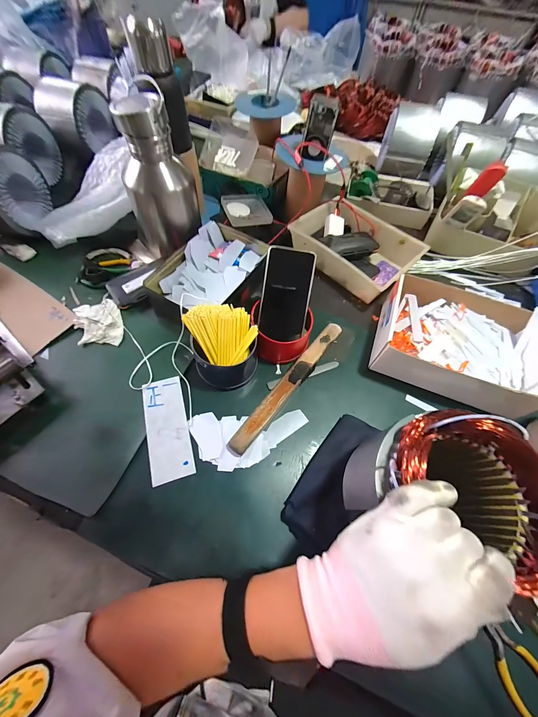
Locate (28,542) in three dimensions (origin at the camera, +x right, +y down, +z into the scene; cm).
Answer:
(-80.0, 61.2, 90.2)

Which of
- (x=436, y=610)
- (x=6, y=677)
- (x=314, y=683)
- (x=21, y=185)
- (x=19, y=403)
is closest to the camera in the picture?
(x=436, y=610)

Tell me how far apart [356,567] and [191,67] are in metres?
1.414

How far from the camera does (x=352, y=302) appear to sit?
1.820 feet

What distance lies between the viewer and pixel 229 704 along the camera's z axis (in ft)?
1.148

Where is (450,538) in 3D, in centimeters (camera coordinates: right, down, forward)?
(12.5, 12.4, 18.6)

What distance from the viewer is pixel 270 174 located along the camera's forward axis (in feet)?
2.110

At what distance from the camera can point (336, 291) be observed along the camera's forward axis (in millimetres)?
568

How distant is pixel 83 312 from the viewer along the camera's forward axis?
49.9 cm

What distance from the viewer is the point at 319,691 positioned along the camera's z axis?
0.476 metres

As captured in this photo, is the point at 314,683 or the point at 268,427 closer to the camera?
the point at 268,427

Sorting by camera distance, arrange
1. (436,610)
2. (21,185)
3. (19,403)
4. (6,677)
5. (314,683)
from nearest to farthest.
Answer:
(436,610) < (6,677) < (19,403) < (314,683) < (21,185)

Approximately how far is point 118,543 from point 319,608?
0.248 meters

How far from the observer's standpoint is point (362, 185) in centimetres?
68.7

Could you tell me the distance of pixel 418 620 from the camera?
0.561 ft

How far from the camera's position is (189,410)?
419mm

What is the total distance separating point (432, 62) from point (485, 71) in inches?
6.48

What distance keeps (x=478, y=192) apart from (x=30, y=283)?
2.952 ft

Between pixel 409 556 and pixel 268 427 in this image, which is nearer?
pixel 409 556

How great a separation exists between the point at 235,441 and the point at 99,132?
88.2 centimetres

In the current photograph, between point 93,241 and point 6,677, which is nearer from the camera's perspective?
point 6,677

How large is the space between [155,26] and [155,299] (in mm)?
422

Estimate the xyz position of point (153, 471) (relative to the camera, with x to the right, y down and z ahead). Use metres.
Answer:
(-0.159, 0.156, 0.373)
